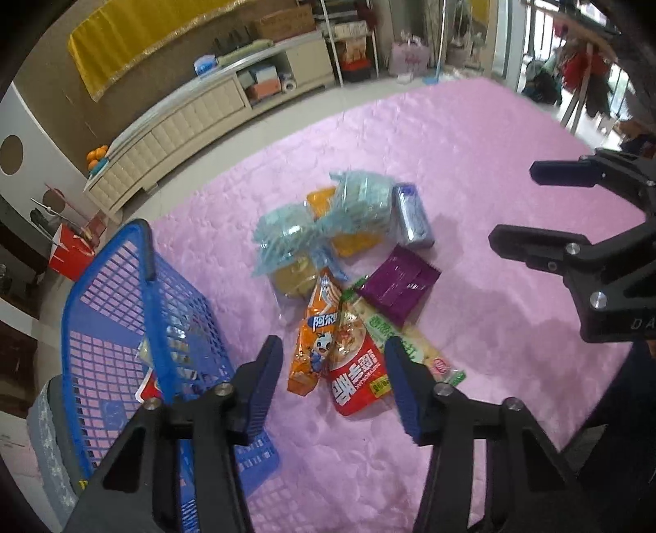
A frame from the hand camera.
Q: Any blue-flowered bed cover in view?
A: no
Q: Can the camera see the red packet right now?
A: yes
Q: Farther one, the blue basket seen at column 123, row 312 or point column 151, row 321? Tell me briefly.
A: The blue basket seen at column 123, row 312, it's more distant.
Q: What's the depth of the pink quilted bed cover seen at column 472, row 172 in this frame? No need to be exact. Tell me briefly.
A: 29 centimetres.
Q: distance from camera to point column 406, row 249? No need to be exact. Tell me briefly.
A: Maybe 26 centimetres.
